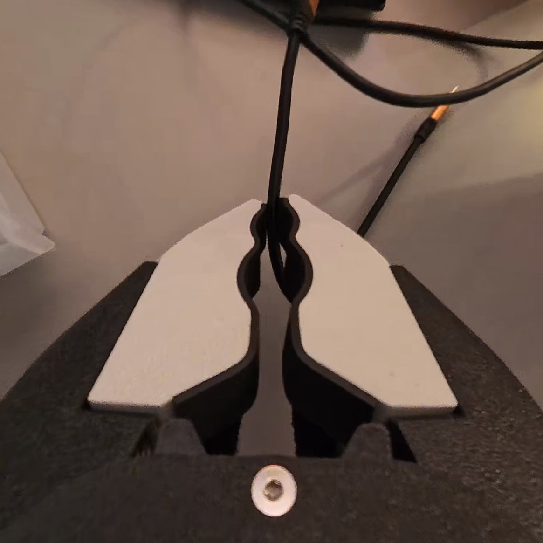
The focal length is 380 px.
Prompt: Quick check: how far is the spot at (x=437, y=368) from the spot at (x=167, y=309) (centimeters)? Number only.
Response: 5.6

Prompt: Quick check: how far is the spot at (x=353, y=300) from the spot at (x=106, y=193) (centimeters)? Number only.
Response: 14.9

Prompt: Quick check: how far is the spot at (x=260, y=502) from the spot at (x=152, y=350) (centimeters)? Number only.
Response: 3.4

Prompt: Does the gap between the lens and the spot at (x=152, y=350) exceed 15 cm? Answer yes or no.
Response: no

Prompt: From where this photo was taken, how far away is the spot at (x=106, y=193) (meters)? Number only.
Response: 0.186

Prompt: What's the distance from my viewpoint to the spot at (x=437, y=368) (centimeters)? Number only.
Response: 7.2

